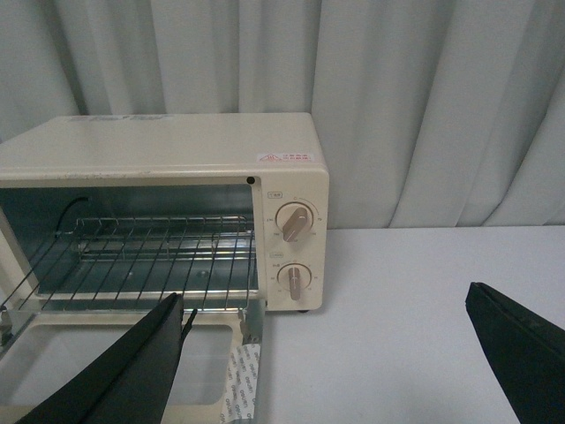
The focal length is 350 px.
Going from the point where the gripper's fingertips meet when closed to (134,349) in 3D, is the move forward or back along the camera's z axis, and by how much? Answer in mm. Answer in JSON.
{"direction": "back", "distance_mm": 25}

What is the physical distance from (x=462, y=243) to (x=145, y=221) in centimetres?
49.5

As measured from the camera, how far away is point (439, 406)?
33.6 cm

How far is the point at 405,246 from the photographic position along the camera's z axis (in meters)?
0.558

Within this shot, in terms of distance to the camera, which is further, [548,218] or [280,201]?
[548,218]

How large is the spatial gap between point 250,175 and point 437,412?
28.5 centimetres

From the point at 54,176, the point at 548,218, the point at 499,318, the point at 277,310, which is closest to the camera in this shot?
the point at 499,318

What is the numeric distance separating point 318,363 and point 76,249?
346 millimetres

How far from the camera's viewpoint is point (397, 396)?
345mm

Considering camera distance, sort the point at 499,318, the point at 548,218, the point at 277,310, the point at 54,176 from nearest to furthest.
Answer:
1. the point at 499,318
2. the point at 54,176
3. the point at 277,310
4. the point at 548,218

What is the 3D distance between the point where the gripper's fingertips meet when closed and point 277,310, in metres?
0.316

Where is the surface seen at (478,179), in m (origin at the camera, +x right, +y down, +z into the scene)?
(0.302, -0.056, 0.539)

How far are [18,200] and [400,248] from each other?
50.3 centimetres

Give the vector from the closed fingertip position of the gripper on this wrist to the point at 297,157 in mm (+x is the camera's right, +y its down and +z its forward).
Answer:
(7, -79, 239)

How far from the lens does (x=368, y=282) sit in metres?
0.488

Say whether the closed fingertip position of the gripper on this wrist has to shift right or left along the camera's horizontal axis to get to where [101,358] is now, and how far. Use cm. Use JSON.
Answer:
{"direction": "left", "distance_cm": 4.6}

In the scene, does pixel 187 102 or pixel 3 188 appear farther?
pixel 187 102

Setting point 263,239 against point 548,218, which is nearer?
point 263,239

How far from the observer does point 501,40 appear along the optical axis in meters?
0.408

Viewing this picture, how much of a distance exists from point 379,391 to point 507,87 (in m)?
0.411

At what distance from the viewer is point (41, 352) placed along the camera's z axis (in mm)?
387

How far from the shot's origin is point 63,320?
37.8cm

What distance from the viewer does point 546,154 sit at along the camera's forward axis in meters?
0.496

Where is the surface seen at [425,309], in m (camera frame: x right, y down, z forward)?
(0.181, 0.118, 0.443)

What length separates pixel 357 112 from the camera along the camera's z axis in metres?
0.479

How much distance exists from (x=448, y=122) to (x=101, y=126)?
447 mm

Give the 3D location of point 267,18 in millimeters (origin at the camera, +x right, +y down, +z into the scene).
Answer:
(-18, -237, 420)
